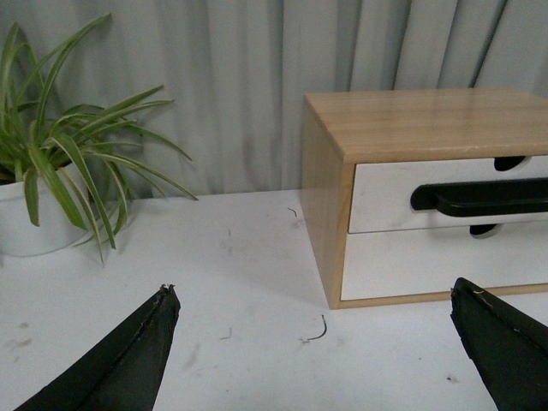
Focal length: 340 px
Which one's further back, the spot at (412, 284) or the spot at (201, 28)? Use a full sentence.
In this photo, of the spot at (412, 284) and the spot at (201, 28), the more distant one is the spot at (201, 28).
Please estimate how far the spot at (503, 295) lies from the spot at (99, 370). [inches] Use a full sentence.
The Euclidean distance from the spot at (503, 295) to the spot at (99, 370) measures 19.7 inches.
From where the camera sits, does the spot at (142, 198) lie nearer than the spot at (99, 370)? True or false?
False
